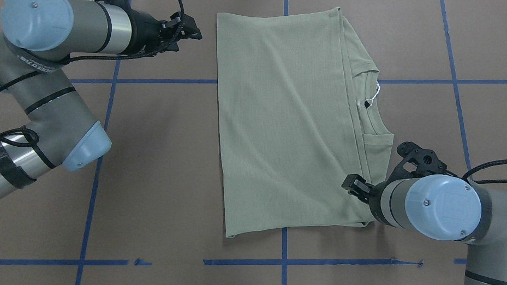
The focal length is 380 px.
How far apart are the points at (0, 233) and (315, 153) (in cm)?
65.4
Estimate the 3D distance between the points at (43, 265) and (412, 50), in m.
0.923
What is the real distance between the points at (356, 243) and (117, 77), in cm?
65.8
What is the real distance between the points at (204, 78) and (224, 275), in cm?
43.8
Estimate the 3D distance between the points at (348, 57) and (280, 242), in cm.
45.6
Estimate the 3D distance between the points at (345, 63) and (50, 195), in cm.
70.4
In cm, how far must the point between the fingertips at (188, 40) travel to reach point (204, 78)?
14.0
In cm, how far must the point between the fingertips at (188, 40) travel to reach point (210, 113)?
17.4
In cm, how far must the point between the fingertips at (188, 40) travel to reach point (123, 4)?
18.4
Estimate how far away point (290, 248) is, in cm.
76.5
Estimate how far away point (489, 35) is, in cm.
94.4
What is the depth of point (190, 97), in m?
0.886
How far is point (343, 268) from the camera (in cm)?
75.7
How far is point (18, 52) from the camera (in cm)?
51.1
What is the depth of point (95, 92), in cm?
89.0
